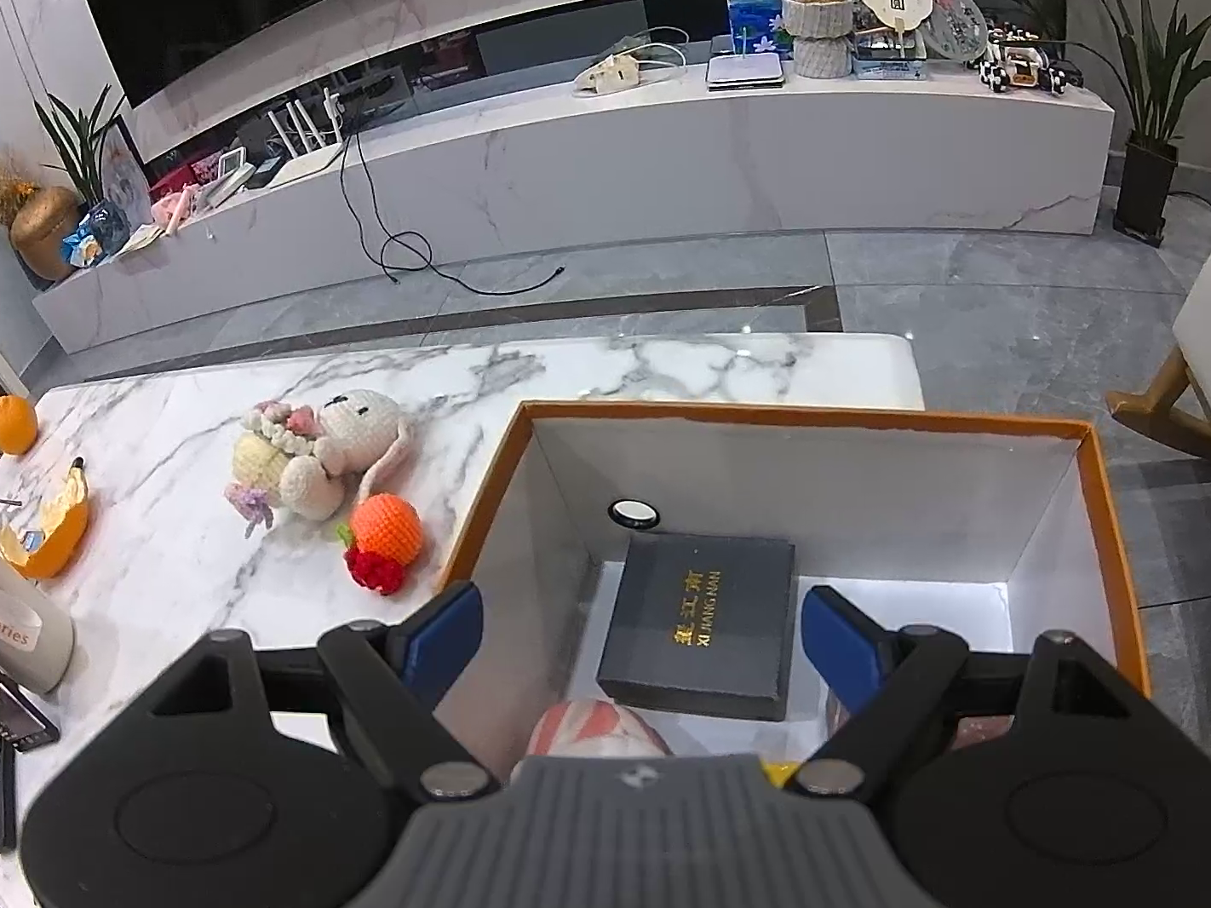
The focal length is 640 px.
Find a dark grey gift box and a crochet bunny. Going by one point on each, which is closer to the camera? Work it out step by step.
Dark grey gift box: at (702, 618), depth: about 25.5 cm
Crochet bunny: at (330, 449), depth: about 34.8 cm
Compare the depths: 25.5 < 34.8
Answer: dark grey gift box
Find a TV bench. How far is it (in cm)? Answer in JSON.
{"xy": [571, 150], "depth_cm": 114.4}
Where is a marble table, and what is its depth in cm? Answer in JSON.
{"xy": [169, 449], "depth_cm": 47.5}
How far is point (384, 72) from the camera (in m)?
1.251
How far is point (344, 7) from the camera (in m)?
1.119
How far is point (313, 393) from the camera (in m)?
0.475
